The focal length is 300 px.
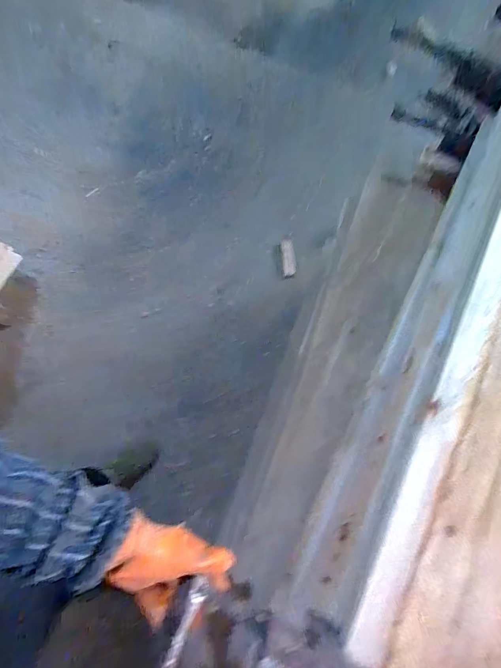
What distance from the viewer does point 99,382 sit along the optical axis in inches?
42.61

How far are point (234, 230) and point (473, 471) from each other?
1114mm

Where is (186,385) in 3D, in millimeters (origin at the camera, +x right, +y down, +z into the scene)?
(-236, 190, 1106)

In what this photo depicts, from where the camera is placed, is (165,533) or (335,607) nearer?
(165,533)

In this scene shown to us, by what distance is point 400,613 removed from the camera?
34.8cm

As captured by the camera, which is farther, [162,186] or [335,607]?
[162,186]

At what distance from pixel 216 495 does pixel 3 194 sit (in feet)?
4.870

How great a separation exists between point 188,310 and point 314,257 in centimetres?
54.4

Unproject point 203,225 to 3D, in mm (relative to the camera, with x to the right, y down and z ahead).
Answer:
(-196, -452, 1241)

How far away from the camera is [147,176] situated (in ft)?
4.147

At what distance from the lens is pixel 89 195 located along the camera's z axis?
1.250m

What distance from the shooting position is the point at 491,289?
42.5cm

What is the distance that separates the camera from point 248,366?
1.100 m

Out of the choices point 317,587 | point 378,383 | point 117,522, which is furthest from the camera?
point 378,383

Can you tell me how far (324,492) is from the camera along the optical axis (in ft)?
1.616

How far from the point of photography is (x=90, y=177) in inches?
50.11

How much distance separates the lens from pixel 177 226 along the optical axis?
48.50 inches

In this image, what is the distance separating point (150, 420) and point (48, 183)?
1105mm

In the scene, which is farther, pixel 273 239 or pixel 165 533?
pixel 273 239

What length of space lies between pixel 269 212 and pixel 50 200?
0.932m

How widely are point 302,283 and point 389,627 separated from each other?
0.991 metres

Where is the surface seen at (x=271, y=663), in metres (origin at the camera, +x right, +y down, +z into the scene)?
(0.021, 0.339, 0.308)

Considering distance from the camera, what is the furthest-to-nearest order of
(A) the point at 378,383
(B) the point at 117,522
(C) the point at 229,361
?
(C) the point at 229,361, (A) the point at 378,383, (B) the point at 117,522
